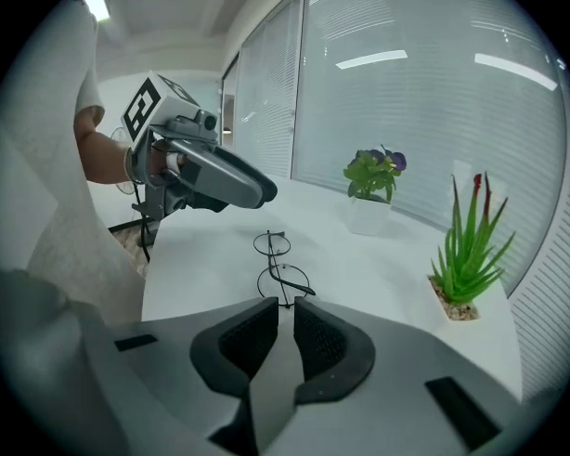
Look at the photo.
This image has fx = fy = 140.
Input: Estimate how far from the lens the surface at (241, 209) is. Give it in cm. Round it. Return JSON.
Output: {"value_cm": 33}
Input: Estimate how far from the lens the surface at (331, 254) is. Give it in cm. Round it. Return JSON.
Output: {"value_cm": 19}
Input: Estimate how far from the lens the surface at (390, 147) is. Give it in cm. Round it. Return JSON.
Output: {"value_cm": 36}
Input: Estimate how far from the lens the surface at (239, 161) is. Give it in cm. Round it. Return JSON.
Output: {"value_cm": 16}
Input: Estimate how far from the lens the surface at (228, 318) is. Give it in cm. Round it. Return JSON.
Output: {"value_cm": 7}
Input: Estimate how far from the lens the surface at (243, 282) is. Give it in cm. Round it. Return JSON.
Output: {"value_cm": 14}
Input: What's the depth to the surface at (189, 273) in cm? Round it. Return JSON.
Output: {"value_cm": 14}
